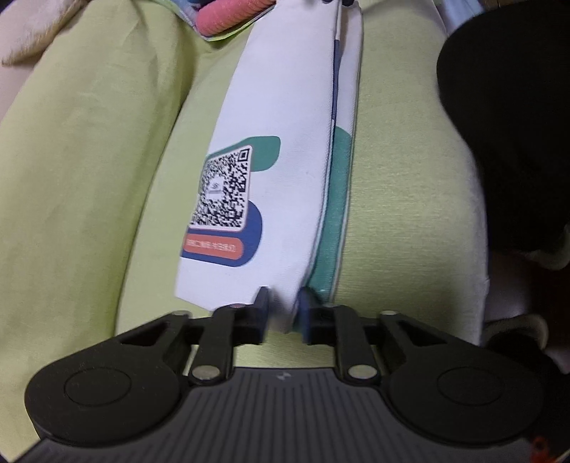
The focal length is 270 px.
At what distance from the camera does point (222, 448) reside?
0.04 meters

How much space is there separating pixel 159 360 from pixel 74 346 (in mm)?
591

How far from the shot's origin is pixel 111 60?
0.45 meters

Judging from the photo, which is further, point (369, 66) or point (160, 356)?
point (369, 66)

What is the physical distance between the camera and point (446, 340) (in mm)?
69

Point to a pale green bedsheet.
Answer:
(409, 171)

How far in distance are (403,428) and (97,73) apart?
0.76m

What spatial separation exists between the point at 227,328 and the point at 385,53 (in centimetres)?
28.4

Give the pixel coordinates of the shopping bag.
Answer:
(285, 142)

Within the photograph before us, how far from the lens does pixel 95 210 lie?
0.46 metres

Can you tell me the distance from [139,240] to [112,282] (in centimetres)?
12.5

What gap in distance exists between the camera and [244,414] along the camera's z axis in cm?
4.7

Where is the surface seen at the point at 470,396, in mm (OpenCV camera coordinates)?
(42, 37, 43)

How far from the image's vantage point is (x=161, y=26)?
0.52 m

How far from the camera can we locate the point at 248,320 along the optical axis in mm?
102

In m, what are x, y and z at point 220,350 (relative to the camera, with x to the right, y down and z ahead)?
(-0.019, 0.033, 0.071)

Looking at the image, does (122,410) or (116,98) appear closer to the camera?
(122,410)

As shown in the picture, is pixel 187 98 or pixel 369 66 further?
pixel 187 98

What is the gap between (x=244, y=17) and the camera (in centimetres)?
51.4
